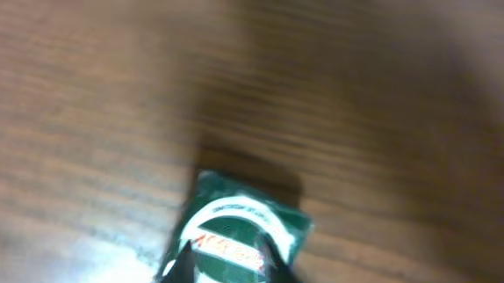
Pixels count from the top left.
how far in front of the tool tip is the packet, along the approach
Tell me briefly. -> About 0.042 m along the axis.
What's the left-right separation from the fingertips to the packet? Tell me briefly. -> Best guess: 0.006 m right.
